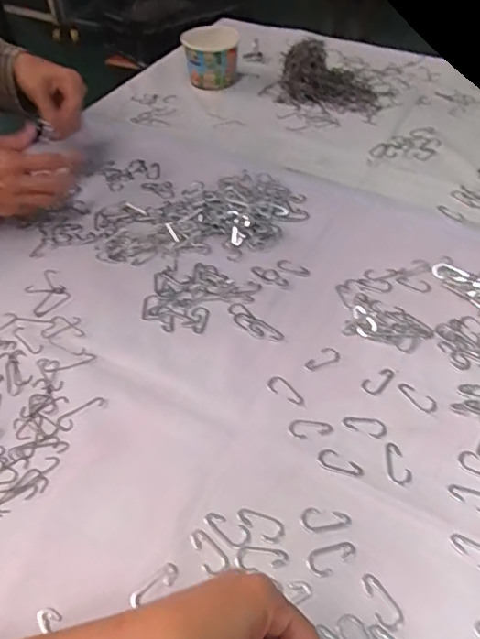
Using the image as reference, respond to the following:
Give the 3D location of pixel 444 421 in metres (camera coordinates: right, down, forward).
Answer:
(0.178, 0.089, 0.447)

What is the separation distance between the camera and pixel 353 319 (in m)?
0.52

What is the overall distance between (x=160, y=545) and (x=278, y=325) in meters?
0.23

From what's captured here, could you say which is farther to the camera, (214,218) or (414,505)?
(214,218)

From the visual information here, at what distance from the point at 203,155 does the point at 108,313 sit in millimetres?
293

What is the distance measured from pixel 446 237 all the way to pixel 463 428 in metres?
0.26

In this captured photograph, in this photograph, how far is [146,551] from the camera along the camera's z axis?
375mm

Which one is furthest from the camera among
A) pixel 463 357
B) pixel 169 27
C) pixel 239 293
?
pixel 169 27

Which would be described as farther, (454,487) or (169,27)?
(169,27)

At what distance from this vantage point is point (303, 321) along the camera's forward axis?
0.52 m

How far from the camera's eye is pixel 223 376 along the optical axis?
47.7cm

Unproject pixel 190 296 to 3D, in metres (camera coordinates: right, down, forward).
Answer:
(-0.052, -0.025, 0.541)

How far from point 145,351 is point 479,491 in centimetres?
31.6

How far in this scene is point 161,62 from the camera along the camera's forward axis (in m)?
0.94

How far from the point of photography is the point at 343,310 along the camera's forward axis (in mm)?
529

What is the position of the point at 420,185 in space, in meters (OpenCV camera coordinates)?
(0.238, -0.177, 0.676)

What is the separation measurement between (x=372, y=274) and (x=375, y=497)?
25.3 centimetres

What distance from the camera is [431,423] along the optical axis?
0.45 m

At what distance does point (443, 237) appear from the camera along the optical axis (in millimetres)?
604

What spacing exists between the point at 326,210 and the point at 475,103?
0.37 m

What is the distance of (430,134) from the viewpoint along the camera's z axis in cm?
75.3

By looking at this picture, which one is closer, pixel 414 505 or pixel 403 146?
pixel 414 505

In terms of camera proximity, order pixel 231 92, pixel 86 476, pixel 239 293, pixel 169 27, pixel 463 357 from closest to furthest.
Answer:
1. pixel 86 476
2. pixel 463 357
3. pixel 239 293
4. pixel 231 92
5. pixel 169 27
